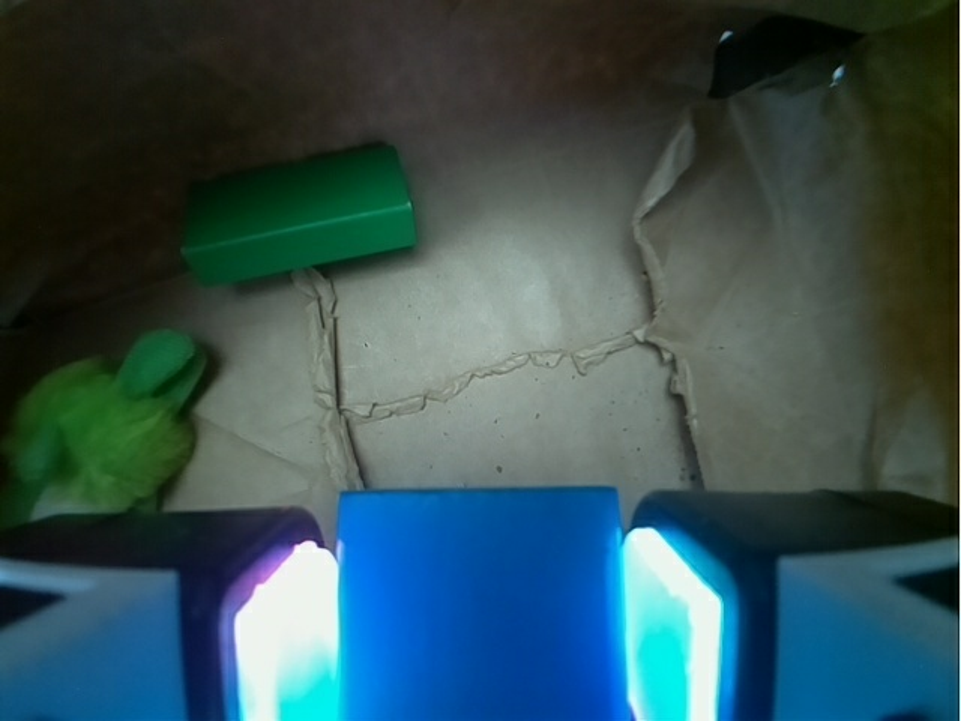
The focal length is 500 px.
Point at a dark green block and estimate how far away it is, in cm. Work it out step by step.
Pixel: (301, 212)
Edge pixels: (184, 237), (409, 192)
Size in pixels = sqrt((409 - 184)^2 + (237 - 192)^2) = 229 px
True size: about 6.4 cm
Distance = focal length * true size / size in pixels = 500 * 6.4 / 229 = 14.0 cm
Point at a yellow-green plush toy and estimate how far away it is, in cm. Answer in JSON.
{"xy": [107, 427], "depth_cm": 12.6}
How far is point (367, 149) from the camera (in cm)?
14.9
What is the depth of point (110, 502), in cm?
13.0
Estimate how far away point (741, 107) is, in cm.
15.0
